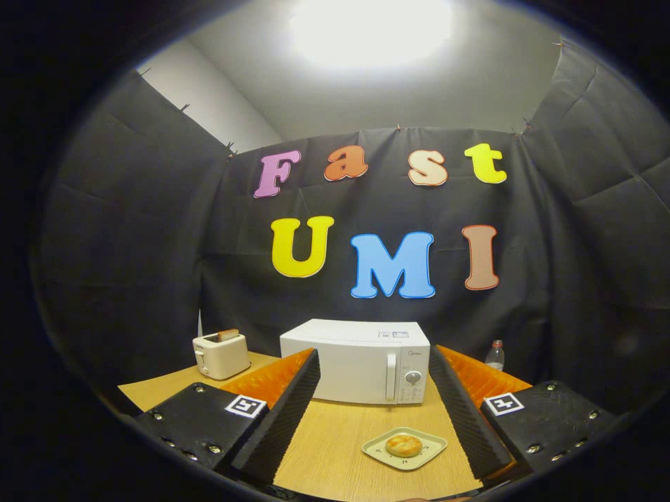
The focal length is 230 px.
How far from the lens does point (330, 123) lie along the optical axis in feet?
7.27

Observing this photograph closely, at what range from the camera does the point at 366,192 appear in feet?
3.26

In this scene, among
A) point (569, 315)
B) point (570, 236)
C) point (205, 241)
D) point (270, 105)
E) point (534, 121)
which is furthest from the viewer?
point (270, 105)

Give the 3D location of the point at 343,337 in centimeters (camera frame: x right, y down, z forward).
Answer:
(1.6, 27.2, 58.5)

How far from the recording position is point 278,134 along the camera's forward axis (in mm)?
2470

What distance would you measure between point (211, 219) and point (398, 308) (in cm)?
113.2

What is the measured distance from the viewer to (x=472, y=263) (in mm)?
778

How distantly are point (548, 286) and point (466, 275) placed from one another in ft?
1.19

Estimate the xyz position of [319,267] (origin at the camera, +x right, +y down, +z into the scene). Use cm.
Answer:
(-6.5, 7.9, 96.5)

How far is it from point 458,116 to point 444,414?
264.3 cm

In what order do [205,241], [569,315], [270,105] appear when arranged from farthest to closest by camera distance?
[270,105]
[205,241]
[569,315]

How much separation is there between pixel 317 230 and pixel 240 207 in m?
0.51

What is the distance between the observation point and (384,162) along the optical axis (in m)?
1.01

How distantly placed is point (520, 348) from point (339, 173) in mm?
1211

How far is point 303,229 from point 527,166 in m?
1.16

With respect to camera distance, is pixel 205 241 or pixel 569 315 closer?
pixel 569 315

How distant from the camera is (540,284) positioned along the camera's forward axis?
60.8cm

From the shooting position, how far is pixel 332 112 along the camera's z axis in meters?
2.05

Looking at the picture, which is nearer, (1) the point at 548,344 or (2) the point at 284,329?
(1) the point at 548,344

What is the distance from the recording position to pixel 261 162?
1231 millimetres

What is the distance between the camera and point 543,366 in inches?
19.09

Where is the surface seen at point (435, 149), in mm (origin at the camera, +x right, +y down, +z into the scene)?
(475, -595, 957)

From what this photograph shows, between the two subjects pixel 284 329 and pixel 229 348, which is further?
pixel 284 329
